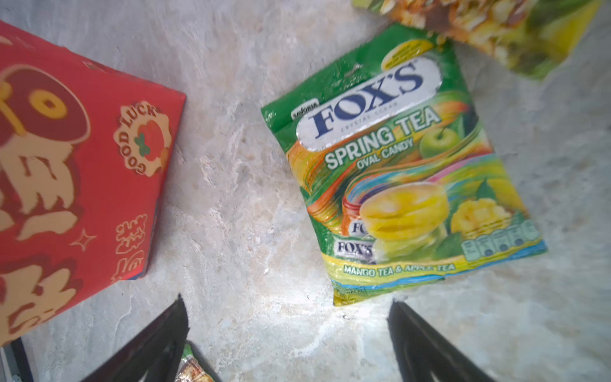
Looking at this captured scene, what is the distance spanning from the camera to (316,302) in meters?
0.187

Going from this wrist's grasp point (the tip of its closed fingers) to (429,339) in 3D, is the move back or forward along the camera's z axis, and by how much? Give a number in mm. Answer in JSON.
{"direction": "back", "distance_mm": 20}

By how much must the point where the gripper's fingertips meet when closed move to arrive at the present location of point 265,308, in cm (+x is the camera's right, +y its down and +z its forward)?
(-2.1, 5.4, 10.9)

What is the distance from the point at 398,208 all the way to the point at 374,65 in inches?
3.80

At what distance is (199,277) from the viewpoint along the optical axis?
22.9 cm

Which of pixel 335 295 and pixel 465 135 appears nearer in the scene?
pixel 465 135

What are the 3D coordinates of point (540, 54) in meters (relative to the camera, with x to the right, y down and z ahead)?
(0.126, -0.064, 0.107)

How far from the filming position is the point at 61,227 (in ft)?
0.435

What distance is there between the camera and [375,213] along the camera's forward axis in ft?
0.470

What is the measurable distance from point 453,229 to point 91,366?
461 mm

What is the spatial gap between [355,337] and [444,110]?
171 millimetres

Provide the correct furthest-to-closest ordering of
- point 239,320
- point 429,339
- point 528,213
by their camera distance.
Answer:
point 239,320, point 528,213, point 429,339

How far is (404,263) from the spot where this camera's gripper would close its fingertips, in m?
0.090

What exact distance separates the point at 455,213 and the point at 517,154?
0.057 meters

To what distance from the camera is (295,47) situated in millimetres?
185

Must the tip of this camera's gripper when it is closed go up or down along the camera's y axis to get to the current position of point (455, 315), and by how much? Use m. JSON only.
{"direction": "down", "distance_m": 0.032}

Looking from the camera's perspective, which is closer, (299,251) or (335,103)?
(335,103)

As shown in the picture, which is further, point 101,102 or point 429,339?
point 101,102

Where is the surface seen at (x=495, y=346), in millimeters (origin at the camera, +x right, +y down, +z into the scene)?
(141, 99, 146)

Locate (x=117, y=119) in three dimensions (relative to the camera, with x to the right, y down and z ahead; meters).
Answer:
(-0.126, -0.050, 0.158)

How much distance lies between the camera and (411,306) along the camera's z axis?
0.163 m

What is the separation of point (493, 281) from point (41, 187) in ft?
0.939

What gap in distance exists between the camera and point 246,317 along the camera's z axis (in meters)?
0.211

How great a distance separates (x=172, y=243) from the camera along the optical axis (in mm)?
239

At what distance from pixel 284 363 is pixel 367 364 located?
0.244 ft

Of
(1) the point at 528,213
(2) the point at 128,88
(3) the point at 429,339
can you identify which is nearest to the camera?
(3) the point at 429,339

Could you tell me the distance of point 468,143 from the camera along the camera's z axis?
129mm
